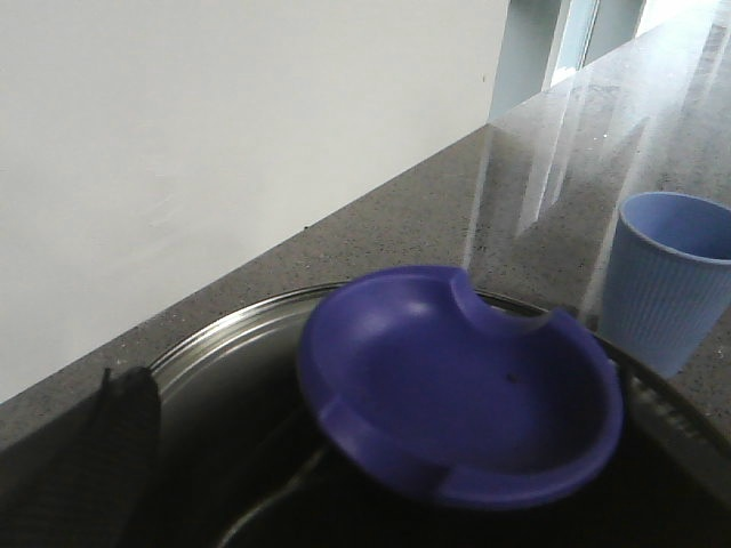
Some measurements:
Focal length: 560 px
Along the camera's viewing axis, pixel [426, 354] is 12.7cm out.
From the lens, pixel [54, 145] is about 30.1cm away.
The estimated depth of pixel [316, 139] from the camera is 47.7cm.
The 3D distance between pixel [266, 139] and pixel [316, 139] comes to 6.1cm.
